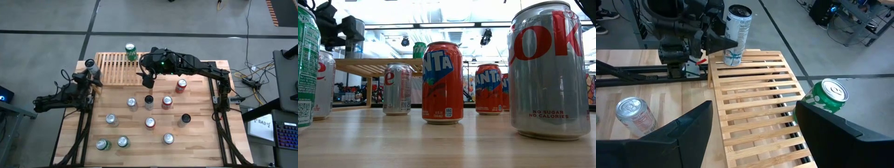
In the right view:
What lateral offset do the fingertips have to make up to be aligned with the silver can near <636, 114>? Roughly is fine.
Left 26 cm
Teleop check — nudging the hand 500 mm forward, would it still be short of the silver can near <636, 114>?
No
